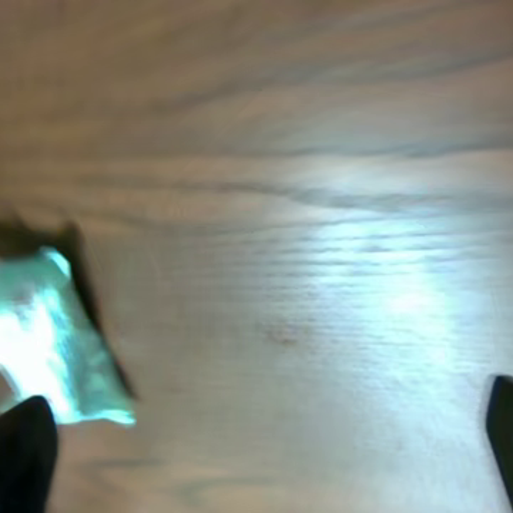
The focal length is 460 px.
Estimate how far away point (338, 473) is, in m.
0.267
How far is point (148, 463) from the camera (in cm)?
34.1
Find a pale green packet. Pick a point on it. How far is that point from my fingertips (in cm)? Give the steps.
Where the fingertips would meet: at (257, 424), depth ≈ 9.5 cm
Pale green packet: at (10, 298), depth ≈ 22.9 cm
Ahead = object depth − fingertip depth = 22.9 − 9.5 = 13.4 cm
Right of the fingertips ≈ -12.3 cm
Down from the fingertips ≈ -1.3 cm
Distance = √(ahead² + right² + down²) = √(13.4² + (-12.3)² + (-1.3)²) = 18.2 cm
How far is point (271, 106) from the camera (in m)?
0.165
